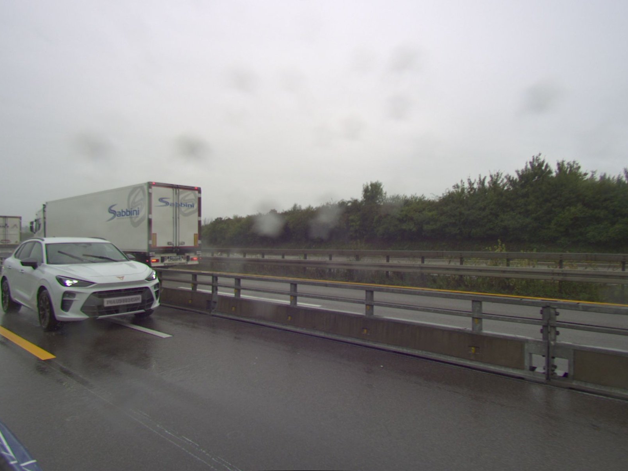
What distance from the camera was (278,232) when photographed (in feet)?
169

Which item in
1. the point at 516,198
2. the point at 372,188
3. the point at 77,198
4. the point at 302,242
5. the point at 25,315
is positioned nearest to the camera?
the point at 25,315

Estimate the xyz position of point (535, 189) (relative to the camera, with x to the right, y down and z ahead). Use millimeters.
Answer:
(18761, -3768, 33592)

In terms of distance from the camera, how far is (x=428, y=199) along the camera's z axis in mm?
43353

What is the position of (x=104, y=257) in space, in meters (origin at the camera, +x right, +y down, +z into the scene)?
(-4.66, 0.48, 8.63)

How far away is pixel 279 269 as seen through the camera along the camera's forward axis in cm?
1782

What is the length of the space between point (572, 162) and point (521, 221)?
6.97 m

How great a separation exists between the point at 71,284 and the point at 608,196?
116ft

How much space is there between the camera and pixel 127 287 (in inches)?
295

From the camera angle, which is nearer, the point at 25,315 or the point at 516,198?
the point at 25,315

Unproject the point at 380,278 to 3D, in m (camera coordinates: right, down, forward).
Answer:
(2.42, 1.54, 14.35)

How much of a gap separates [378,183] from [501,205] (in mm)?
14591

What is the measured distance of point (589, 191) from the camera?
30.6 meters

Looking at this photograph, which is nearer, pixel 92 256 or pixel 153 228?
pixel 92 256

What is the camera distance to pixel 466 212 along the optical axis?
118ft

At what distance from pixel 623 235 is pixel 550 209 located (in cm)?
507

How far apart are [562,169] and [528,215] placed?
4.89 meters

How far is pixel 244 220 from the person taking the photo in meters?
65.9

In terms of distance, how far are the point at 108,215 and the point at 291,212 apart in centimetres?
3737

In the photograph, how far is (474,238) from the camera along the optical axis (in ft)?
118

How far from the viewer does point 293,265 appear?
54.6ft

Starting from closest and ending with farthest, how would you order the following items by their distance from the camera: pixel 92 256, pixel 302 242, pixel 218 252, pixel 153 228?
pixel 92 256, pixel 153 228, pixel 218 252, pixel 302 242

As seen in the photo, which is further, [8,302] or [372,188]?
[372,188]
